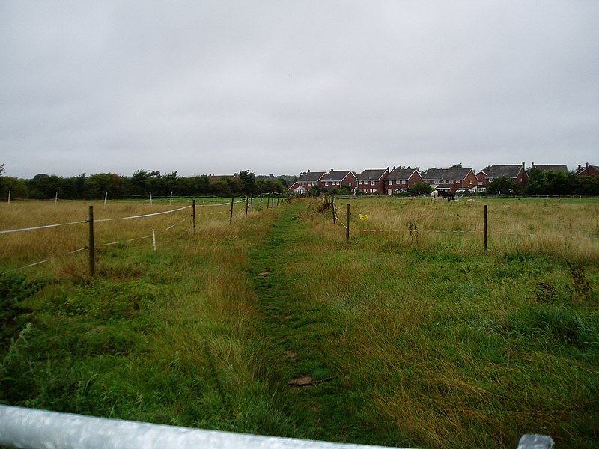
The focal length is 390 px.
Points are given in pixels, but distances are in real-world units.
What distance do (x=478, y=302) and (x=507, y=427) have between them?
306 centimetres

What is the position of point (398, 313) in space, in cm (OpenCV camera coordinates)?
(142, 128, 552)

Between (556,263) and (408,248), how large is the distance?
3.43 metres

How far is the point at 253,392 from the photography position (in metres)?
3.76

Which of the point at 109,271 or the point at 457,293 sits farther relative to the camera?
the point at 109,271

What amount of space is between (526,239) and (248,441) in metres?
11.5

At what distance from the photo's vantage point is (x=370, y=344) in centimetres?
482

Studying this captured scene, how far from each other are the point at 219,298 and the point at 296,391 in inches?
104

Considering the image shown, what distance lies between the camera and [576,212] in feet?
71.4

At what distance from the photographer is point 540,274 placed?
7.55m

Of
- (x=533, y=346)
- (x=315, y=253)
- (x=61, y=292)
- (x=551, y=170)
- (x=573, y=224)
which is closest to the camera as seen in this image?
(x=533, y=346)

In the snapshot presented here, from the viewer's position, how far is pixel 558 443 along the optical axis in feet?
9.56

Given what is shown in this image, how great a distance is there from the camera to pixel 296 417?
362 centimetres

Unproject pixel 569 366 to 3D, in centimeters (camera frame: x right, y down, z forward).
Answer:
(275, 145, 393)

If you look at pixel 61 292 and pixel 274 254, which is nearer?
pixel 61 292

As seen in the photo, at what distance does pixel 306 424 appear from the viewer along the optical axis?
11.7ft

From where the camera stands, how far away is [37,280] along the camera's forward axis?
6.62 m

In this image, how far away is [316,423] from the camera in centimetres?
360

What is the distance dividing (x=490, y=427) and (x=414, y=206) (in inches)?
1188

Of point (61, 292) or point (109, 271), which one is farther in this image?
point (109, 271)

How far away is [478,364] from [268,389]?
223cm

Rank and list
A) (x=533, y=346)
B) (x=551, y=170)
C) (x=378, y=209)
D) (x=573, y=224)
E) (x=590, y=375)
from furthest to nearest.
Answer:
1. (x=551, y=170)
2. (x=378, y=209)
3. (x=573, y=224)
4. (x=533, y=346)
5. (x=590, y=375)

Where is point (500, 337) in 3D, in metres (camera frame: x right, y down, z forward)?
(2.45, 1.37, 4.70)
